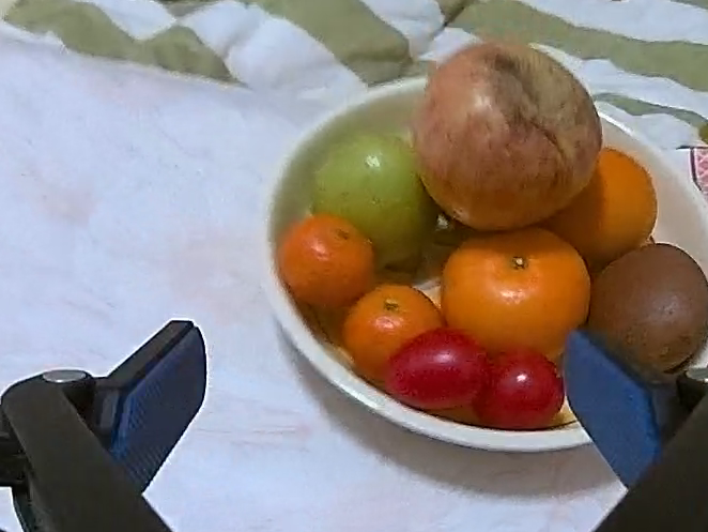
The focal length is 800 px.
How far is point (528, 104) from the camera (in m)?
0.28
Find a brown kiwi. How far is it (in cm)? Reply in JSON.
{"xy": [652, 308], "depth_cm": 28.1}
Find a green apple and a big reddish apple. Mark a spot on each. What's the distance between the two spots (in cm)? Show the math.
Green apple: at (374, 180), depth ≈ 31.9 cm
Big reddish apple: at (505, 137), depth ≈ 26.9 cm
Difference across the image ≈ 4.7 cm
Depth difference = 31.9 − 26.9 = 5.0 cm
Distance = √(difference across the image² + depth difference²) = √(4.7² + 5.0²) = 6.9 cm
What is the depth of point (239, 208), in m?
0.37
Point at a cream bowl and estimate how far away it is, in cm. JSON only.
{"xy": [299, 175], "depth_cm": 35.0}
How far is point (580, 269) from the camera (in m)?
0.29
